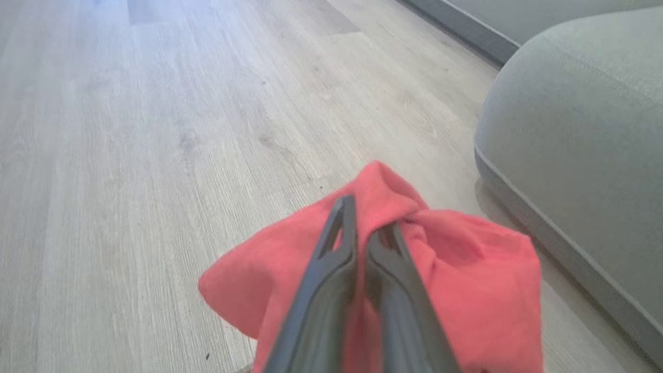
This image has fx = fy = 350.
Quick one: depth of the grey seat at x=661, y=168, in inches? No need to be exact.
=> Roughly 14 inches.
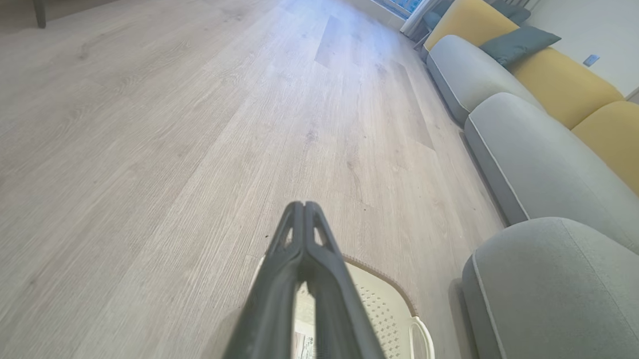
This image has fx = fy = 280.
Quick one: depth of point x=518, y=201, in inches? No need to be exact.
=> Roughly 47 inches.
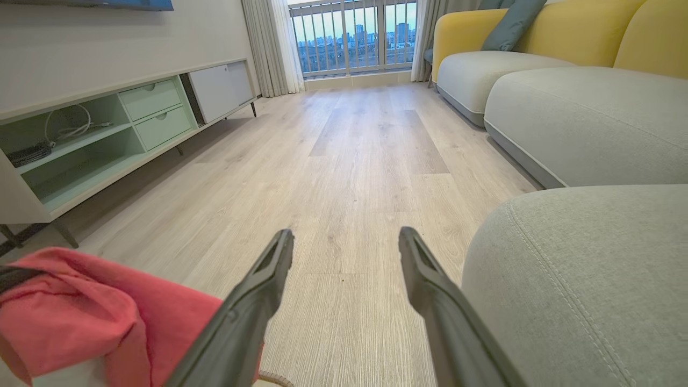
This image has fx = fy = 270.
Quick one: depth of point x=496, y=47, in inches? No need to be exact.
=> Roughly 84 inches.
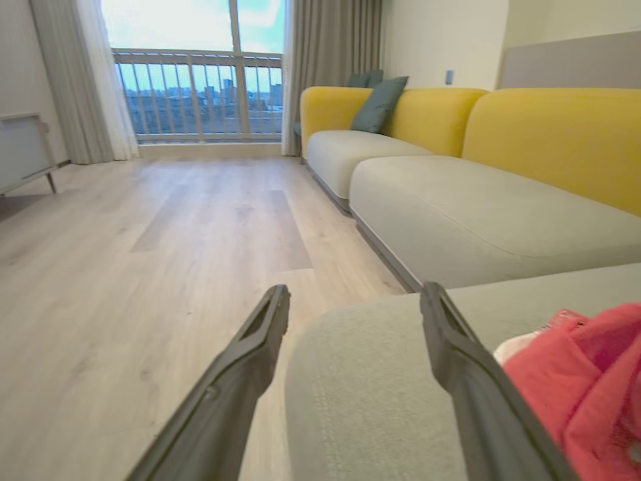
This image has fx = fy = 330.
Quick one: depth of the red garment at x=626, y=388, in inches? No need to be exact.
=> Roughly 6 inches.
